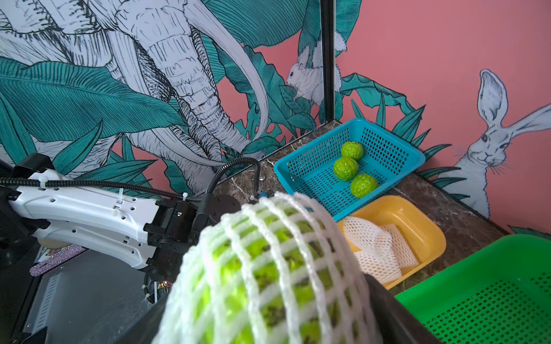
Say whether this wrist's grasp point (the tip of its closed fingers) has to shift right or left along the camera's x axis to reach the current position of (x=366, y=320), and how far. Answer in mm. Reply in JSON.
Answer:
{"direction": "right", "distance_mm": 31}

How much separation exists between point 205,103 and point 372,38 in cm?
53.8

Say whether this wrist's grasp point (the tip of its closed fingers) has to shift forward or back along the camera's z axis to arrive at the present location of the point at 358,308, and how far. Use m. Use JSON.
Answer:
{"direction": "back", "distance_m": 0.031}

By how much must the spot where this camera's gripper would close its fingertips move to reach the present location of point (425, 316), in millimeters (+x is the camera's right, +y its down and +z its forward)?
(305, 210, 289)

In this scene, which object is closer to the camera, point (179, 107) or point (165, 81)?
point (165, 81)

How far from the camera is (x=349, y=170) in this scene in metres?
0.592

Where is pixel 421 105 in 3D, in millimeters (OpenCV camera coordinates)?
(404, -181, 523)

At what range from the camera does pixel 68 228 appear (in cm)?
34.6

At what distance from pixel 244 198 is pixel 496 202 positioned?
687mm

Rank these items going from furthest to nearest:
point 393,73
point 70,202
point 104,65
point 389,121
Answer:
1. point 389,121
2. point 393,73
3. point 104,65
4. point 70,202

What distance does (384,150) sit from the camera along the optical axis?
1.996 feet

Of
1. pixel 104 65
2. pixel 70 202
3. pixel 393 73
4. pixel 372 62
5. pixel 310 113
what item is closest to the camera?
pixel 70 202

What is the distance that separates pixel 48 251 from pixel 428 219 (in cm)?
124.5

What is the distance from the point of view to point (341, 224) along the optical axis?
484 mm

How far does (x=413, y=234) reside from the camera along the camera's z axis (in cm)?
48.7

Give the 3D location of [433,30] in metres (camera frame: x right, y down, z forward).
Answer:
(0.361, -0.305, 0.432)

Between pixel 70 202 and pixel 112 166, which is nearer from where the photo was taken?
pixel 70 202

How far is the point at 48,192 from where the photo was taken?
0.925ft

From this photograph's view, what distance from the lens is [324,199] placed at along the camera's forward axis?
614 millimetres

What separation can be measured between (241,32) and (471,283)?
79.3 cm

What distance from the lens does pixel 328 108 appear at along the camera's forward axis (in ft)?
2.822

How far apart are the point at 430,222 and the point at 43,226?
752 millimetres

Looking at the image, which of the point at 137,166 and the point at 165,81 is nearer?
the point at 165,81

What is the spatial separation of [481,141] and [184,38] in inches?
30.16

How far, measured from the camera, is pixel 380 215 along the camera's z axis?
53.4 cm

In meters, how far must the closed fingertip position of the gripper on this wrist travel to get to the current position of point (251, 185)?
0.636

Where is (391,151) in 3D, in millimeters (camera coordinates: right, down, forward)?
(360, -72, 586)
